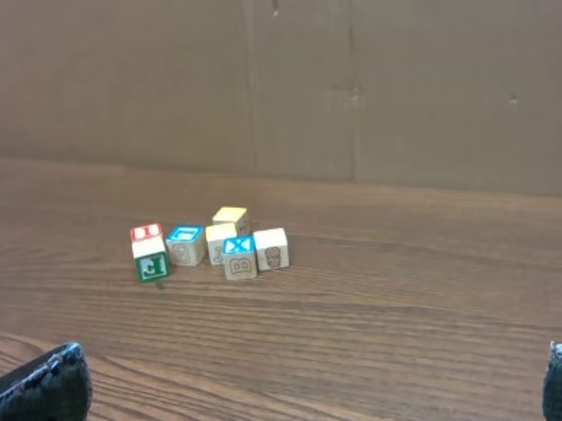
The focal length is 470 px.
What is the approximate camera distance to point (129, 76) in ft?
2.41

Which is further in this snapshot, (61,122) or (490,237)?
(61,122)

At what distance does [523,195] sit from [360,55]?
269 millimetres

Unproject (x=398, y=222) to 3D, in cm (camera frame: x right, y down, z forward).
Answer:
(13.6, 1.4, 53.7)

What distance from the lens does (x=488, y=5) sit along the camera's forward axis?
502 millimetres

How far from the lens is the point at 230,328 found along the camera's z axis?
15.73 inches

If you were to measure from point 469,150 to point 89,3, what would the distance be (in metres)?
0.58

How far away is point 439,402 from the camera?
31.0cm

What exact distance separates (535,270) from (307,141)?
34.3 cm

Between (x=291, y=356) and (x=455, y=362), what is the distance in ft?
0.40

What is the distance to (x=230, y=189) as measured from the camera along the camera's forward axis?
0.67m

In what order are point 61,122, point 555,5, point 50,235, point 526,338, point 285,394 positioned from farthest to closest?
point 61,122
point 50,235
point 555,5
point 526,338
point 285,394

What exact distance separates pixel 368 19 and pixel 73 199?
0.47 metres

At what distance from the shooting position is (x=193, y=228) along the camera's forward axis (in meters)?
0.50

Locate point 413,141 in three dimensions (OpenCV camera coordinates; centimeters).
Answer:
(17.3, -9.0, 60.1)

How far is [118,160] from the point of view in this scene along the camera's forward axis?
81.6 centimetres

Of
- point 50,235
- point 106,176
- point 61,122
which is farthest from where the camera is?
point 61,122

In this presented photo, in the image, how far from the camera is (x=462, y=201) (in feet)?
1.88

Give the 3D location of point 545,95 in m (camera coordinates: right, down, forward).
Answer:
(0.305, -0.133, 0.518)

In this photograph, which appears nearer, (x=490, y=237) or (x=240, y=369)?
(x=240, y=369)

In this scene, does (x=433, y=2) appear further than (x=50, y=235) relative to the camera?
No

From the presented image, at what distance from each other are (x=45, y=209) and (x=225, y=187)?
9.56 inches

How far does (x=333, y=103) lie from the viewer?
622mm
